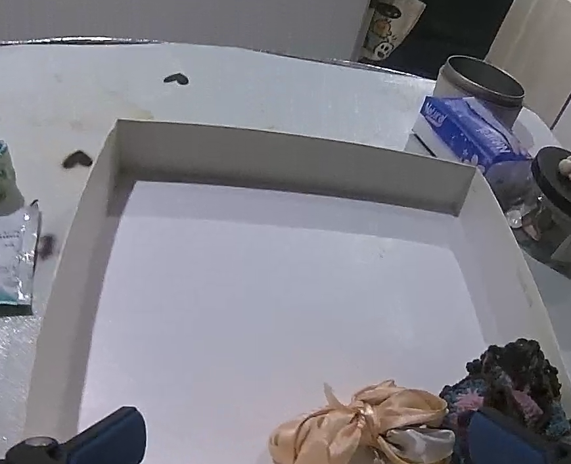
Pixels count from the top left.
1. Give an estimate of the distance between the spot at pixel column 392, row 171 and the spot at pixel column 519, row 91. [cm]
roughly 29.0 centimeters
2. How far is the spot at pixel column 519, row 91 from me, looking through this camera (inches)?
roughly 22.6 inches
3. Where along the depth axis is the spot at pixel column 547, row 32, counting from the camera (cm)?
roughly 192.9 centimeters
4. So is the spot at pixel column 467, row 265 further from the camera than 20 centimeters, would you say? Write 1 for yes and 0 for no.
1
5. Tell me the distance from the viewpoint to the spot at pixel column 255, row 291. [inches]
roughly 13.4 inches
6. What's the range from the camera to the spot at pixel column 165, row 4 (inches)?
roughly 43.8 inches
